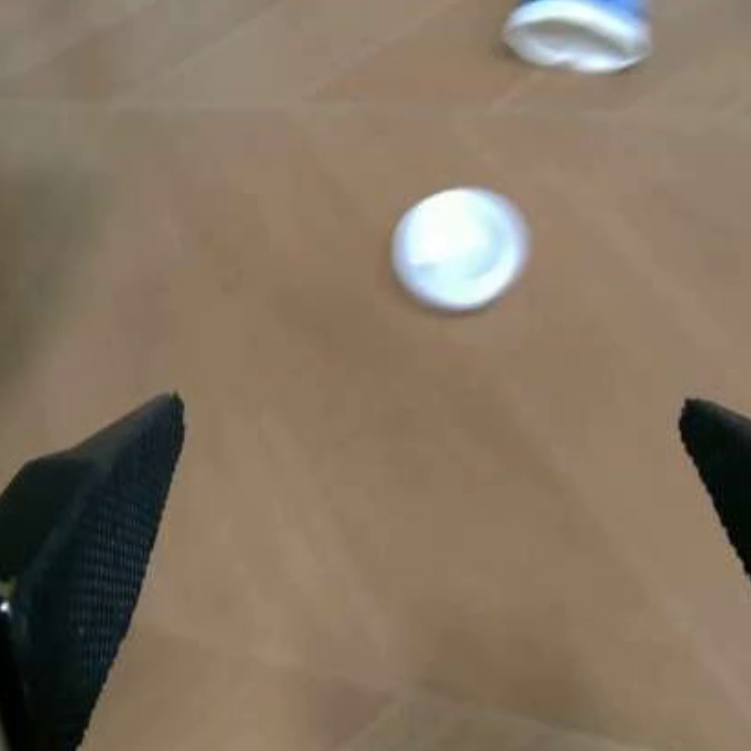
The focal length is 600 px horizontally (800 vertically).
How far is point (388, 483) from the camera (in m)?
0.404
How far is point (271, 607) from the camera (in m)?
0.379
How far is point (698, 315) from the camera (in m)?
0.424
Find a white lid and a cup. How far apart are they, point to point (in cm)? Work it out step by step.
White lid: at (461, 245), depth ≈ 47.2 cm
Cup: at (580, 11), depth ≈ 52.9 cm
Gap in the image plane ≈ 20.6 cm
Depth gap = 52.9 - 47.2 = 5.7 cm
Distance = sqrt(gap in the image plane^2 + depth gap^2) = sqrt(20.6^2 + 5.7^2) = 21.4 cm
